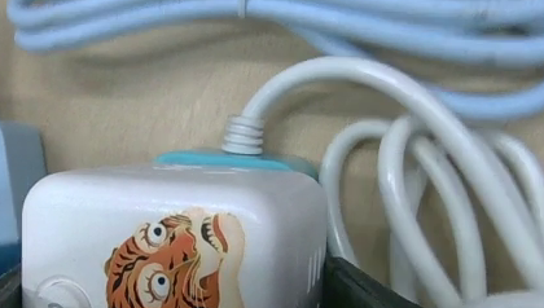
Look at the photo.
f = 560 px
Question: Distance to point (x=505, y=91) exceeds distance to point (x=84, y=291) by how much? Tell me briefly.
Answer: 78 mm behind.

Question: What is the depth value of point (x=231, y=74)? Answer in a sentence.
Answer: I'd estimate 197 mm.

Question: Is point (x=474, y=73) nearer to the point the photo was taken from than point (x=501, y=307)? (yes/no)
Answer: No

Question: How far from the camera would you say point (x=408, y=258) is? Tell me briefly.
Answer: 162 mm or so.

